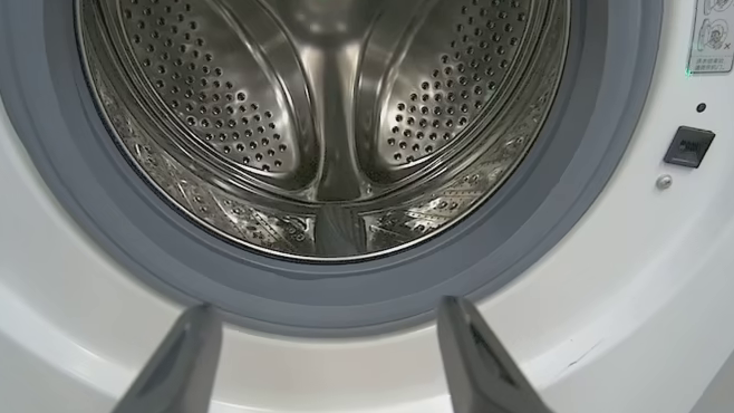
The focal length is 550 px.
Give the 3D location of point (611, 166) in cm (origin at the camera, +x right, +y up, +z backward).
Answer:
(13.0, 2.1, -29.8)

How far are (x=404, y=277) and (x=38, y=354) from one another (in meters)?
0.225

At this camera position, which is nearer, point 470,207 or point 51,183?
point 51,183

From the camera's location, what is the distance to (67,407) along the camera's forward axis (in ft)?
1.092

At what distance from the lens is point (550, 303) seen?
1.132 ft

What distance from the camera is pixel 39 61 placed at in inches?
9.47

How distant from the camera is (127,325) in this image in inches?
12.84

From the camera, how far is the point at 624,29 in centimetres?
26.0

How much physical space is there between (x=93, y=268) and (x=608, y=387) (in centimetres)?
32.9

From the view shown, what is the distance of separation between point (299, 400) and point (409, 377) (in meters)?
0.077

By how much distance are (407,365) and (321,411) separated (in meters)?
0.069

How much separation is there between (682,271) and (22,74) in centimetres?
36.2

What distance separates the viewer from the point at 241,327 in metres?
0.339

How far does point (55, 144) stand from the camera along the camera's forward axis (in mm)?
261

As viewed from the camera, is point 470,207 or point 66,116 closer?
point 66,116

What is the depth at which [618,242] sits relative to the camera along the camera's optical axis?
32.6 centimetres

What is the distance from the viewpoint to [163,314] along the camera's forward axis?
325 millimetres

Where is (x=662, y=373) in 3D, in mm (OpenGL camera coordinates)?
(191, -109, -359)

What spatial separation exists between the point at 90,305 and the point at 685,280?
1.141ft

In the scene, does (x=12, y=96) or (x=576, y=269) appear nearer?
(x=12, y=96)

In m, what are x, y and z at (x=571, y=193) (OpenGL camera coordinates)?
(0.112, 0.007, -0.306)
